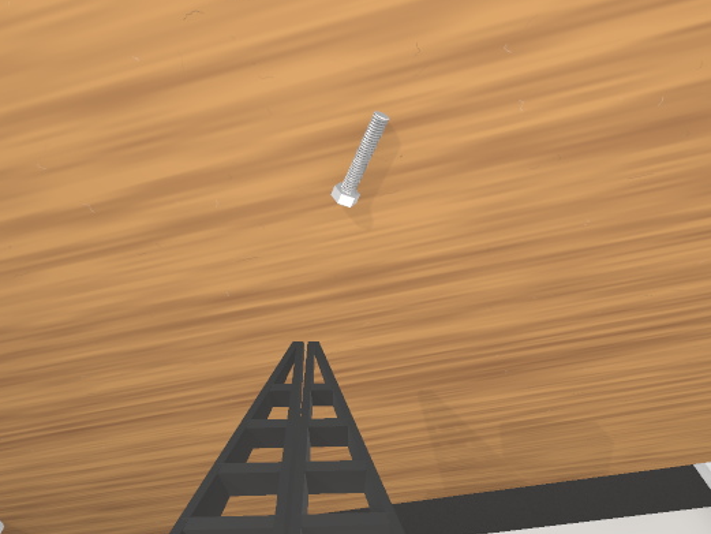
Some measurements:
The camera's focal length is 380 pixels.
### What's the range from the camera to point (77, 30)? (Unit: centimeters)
It's about 11.0 centimeters away.

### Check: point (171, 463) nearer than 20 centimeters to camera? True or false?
false

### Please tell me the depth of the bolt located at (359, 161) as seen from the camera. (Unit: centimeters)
Somewhere near 13.5 centimeters.

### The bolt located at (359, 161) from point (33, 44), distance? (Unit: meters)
About 0.107 meters, straight-line.

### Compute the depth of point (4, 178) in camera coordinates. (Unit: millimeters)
Its depth is about 139 millimeters.

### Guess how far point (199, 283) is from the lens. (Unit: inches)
It's roughly 7.1 inches from the lens.

